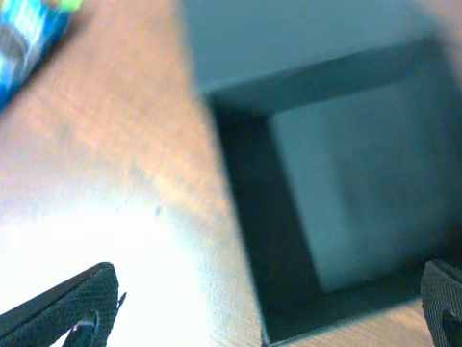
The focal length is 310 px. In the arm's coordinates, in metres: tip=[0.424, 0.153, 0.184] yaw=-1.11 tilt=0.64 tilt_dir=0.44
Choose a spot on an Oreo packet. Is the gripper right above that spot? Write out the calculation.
Oreo packet: at (12, 29)
Where the gripper would land: (261, 254)
Error right in the image ≈ -0.243 m
Error up in the image ≈ 0.206 m
Image right, in the arm's axes = (cos(yaw), sin(yaw)) = (cos(-1.11), sin(-1.11)) = (0.445, -0.896)
Image up, in the arm's axes = (-sin(yaw), cos(yaw)) = (0.896, 0.445)
Move = error right × image right + error up × image up = -0.243 × (0.445, -0.896) + 0.206 × (0.896, 0.445) = (0.076, 0.309) m
New position = tip + move = (0.424, 0.153) + (0.076, 0.309) = (0.500, 0.462) m
Distance to move = √(0.076² + 0.309²) = 0.318 m
Lined up (within 0.02 m)? 0.318 ≥ 0.02, so no
